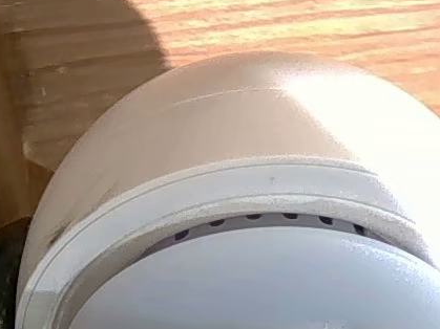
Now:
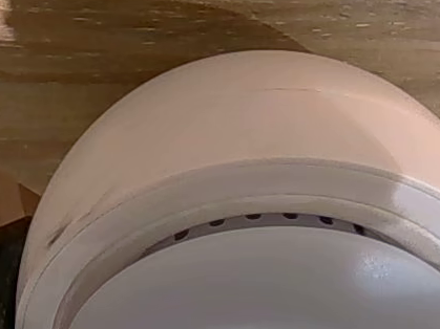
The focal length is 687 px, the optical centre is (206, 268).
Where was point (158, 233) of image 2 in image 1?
moved
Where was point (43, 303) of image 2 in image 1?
moved
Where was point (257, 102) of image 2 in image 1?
moved
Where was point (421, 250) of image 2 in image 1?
moved
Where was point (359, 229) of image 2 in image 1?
moved
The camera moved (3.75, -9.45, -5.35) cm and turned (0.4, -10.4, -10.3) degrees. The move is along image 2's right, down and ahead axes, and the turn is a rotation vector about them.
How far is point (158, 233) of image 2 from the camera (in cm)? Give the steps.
Match in image 1: it moved, so can't triangulate
Depth: about 9.5 cm
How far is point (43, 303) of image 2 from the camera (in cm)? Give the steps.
Match in image 1: it moved, so can't triangulate
Depth: about 10.2 cm
